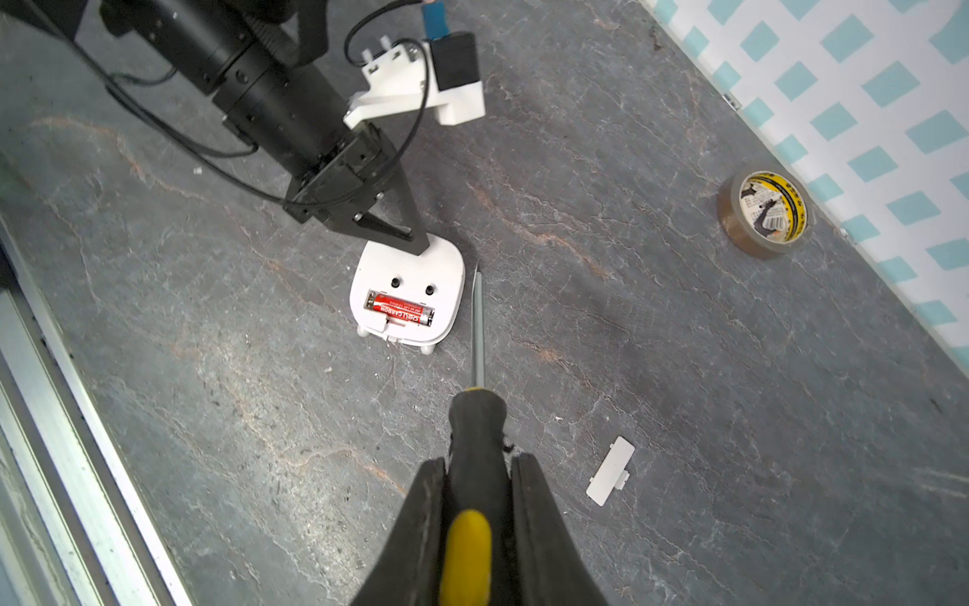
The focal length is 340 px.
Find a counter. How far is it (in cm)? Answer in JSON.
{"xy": [629, 314], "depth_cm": 34.8}
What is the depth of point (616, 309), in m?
0.347
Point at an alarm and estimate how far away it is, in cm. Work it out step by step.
Pixel: (445, 284)
Endpoints: (355, 274), (460, 303)
Span in pixels = √((460 - 355)² + (303 - 274)²) = 109 px
True span ≈ 9.3 cm
Distance = focal length · true span / span in pixels = 340 · 9.3 / 109 = 29.0 cm
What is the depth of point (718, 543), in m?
0.308
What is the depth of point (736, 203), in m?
0.370
